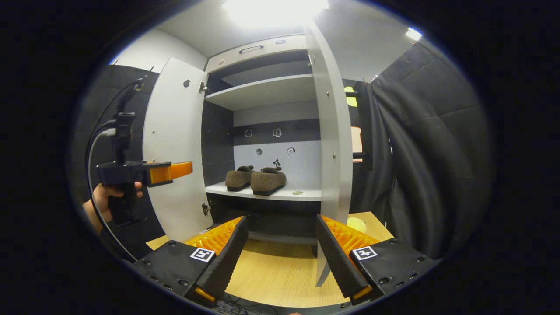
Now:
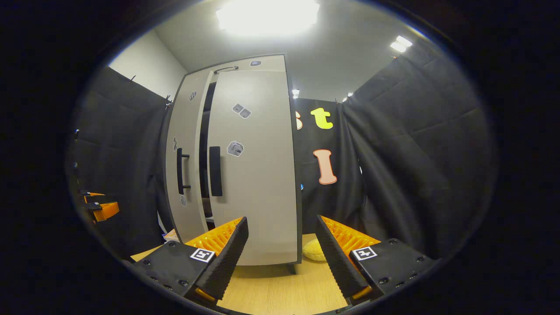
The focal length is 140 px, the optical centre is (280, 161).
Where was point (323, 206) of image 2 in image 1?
[352, 187]
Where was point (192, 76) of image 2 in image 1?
[215, 58]
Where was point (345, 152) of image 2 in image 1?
[376, 131]
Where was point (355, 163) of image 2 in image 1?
[386, 143]
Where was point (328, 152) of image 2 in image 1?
[358, 130]
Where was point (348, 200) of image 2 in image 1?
[378, 182]
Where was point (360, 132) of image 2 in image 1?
[390, 112]
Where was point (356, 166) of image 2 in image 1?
[387, 146]
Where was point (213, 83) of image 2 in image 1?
[239, 62]
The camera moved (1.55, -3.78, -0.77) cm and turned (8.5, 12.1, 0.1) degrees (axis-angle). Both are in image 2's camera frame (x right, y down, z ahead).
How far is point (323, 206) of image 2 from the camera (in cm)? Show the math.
In image 1: (352, 187)
Lens distortion: too large to triangulate
Estimated depth ≈ 105.5 cm
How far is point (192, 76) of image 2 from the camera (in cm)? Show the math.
In image 1: (215, 58)
Lens distortion: too large to triangulate
Estimated depth ≈ 47.6 cm
